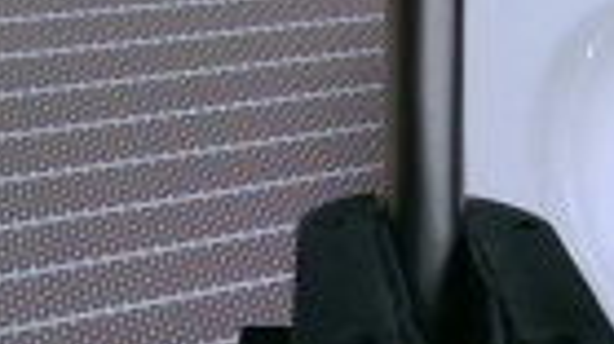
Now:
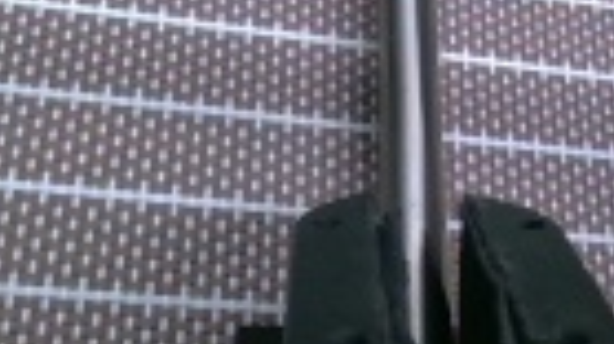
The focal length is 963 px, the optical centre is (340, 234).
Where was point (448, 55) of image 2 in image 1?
[189, 154]
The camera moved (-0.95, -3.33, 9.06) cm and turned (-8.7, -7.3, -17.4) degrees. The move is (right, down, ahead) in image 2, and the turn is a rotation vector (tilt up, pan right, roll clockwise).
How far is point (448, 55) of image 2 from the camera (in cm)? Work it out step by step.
Same point in image 1: (189, 154)
Lens distortion: small
With the camera's turn undone = (189, 154) rotated by (8.7, 7.3, 17.4) degrees = (362, -17)
Shift in x = 362 - 448 = -86 px
Pixels from centre = 362 - 340 = 22 px
Depth = (focal length * move right - pixels from centre * move ahead) / shift = (963 * (-0.95) - 22 * 9.06) / (-86) = (-914.85 - 199.32) / (-86) = -1114.17 / (-86) = 13.0 cm
